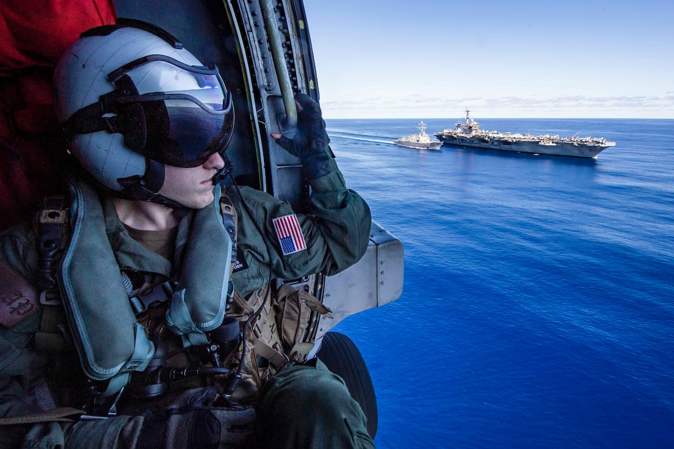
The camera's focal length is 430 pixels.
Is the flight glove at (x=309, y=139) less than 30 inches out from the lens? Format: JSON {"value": false}
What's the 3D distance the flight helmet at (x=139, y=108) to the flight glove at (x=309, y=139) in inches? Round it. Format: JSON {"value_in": 15}
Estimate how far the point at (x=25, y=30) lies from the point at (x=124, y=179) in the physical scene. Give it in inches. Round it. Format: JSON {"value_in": 13}
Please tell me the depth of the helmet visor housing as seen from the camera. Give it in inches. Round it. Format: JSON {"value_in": 24}
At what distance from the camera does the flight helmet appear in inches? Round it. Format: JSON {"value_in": 24}
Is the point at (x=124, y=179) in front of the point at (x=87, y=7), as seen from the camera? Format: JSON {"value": true}
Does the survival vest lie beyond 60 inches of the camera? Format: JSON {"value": false}
